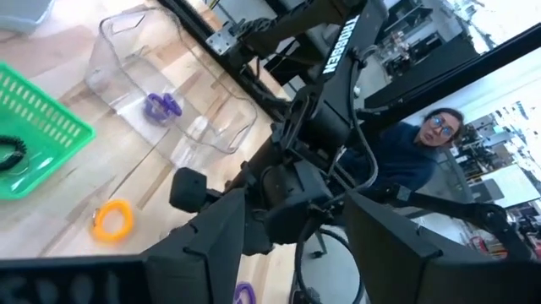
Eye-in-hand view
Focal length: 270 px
Q1. On which side, left or right, of the fingers is the purple spring keychain at (161, 113)?
A1. Left

Q2. What's the remaining forward stroke to the green tray at (38, 121)? No need to be exact.
A2. About 231mm

Q3. Looking at the image, is the green tray at (38, 121) situated on the gripper's left or right?
A3. Left

Q4. I need to line up with the orange keychain at (119, 205). How far sideways? No need to be exact.
A4. 224mm left

Q5. With 500mm more along my pointing direction, would I still be short of the black spring keychain at (8, 140)? (Y/N)
A5. N

Q6. How far do you have to raise or lower the gripper, in its own frame, to point straight at the orange keychain at (119, 205)? No need to be exact.
A6. 141mm down

Q7. Do we move right or left to line up with the black spring keychain at (8, 140)?
A7. Left

